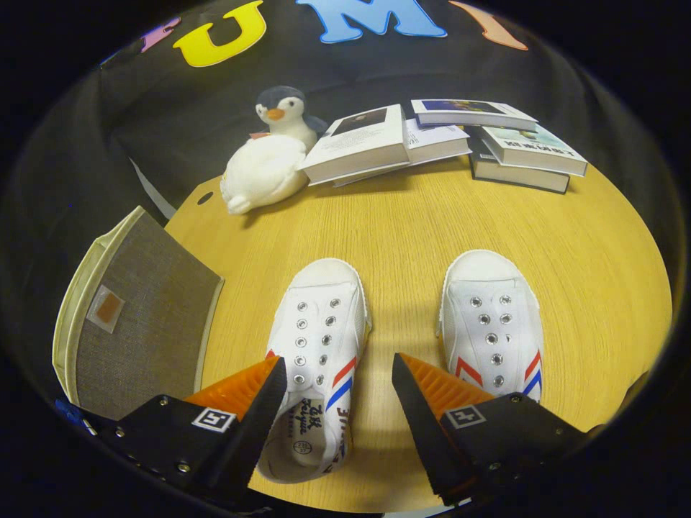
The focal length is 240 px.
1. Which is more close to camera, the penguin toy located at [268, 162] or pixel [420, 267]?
It looks like pixel [420, 267] is nearer.
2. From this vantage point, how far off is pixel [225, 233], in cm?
Somewhere near 41.8cm.
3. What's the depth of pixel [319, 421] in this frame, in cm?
12.5cm from the camera.
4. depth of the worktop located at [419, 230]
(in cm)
Looks like 27.3cm.
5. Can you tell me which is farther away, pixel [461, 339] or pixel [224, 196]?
I think pixel [224, 196].
